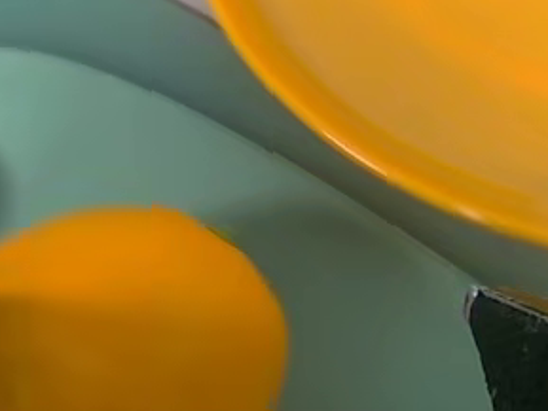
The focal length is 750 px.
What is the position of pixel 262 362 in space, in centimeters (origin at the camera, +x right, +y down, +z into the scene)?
(-0.2, 2.2, 10.3)

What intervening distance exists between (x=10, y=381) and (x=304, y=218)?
7.2cm

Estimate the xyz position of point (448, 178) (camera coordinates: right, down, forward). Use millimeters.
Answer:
(28, -4, 130)

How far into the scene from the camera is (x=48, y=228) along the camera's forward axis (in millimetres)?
109

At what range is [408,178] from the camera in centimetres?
12.7

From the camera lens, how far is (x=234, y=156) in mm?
157

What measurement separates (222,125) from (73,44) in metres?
0.04

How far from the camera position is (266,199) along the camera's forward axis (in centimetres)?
15.2

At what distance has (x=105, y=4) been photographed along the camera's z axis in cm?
17.5

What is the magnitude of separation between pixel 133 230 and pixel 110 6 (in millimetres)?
88

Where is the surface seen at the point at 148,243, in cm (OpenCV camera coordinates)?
(-1.7, 0.5, 10.2)

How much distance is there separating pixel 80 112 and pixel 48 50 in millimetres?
19

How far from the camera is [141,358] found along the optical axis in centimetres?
9.4

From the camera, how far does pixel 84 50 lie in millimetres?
172

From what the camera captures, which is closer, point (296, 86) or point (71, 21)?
point (296, 86)

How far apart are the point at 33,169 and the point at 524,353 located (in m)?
0.12

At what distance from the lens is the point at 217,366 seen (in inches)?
3.86

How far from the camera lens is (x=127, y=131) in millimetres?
164
